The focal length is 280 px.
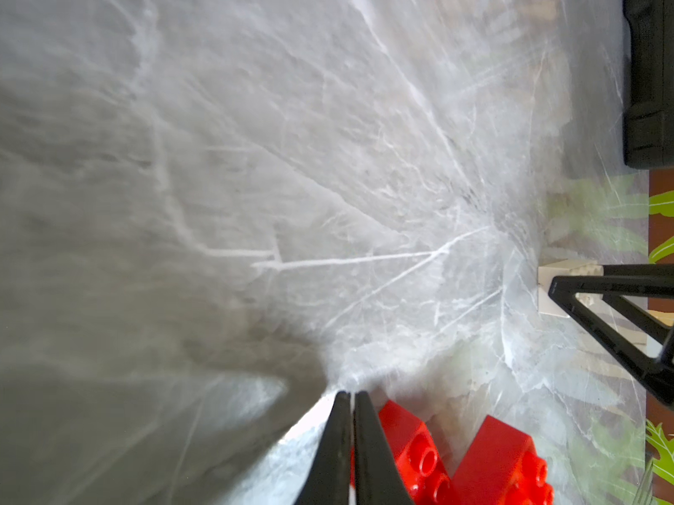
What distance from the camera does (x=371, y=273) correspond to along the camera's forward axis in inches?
4.53

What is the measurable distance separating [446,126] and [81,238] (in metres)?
0.145

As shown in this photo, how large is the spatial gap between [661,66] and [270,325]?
483 mm

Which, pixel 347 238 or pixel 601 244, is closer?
pixel 347 238

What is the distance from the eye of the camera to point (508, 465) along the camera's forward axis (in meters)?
0.111

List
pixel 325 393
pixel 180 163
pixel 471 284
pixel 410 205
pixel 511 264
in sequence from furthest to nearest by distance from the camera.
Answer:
pixel 511 264 → pixel 471 284 → pixel 410 205 → pixel 325 393 → pixel 180 163

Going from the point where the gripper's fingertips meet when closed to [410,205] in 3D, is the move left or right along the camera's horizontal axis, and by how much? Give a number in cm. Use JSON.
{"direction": "right", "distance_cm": 2.8}

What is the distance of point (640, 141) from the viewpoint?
31.3 cm

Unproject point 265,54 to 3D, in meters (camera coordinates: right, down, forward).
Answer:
(-0.022, -0.058, 0.089)

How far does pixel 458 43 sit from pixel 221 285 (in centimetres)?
15.7

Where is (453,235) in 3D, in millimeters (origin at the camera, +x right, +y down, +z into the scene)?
(61, -8, 145)

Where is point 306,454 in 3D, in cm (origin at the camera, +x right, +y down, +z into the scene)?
(-1.0, 6.6, 10.1)

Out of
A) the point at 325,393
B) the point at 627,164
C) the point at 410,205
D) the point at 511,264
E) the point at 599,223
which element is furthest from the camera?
the point at 627,164

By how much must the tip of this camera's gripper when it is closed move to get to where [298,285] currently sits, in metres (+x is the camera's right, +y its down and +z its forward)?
(-0.018, -0.039, 0.002)

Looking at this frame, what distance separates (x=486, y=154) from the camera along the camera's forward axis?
160mm

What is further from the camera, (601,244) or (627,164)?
(627,164)

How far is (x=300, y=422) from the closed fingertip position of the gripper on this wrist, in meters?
0.018

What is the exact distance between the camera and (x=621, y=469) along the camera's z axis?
365 millimetres

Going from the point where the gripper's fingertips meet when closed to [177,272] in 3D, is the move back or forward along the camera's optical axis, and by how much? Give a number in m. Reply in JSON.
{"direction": "back", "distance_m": 0.017}

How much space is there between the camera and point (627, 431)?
37.9cm

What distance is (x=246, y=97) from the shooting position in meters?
0.086

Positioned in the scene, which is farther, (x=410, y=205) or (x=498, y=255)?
(x=498, y=255)

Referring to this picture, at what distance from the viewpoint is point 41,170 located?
0.064 m

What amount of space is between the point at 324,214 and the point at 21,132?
0.242 ft

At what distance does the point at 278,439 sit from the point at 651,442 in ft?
2.484

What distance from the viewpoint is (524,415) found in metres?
0.195

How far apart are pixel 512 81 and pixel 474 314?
0.460 ft
